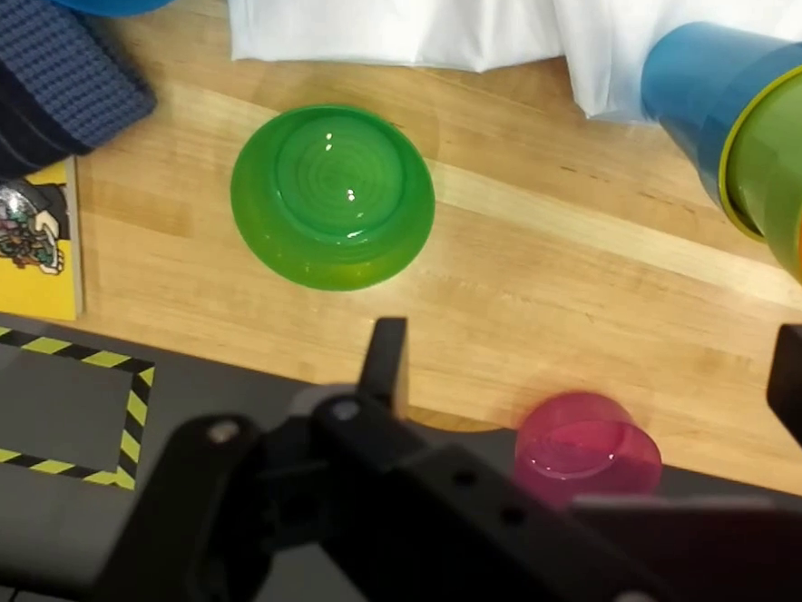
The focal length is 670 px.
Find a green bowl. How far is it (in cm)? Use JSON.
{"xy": [331, 190], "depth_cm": 43.8}
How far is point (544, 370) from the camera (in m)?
0.527
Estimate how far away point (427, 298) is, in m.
0.486
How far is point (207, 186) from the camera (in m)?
0.434
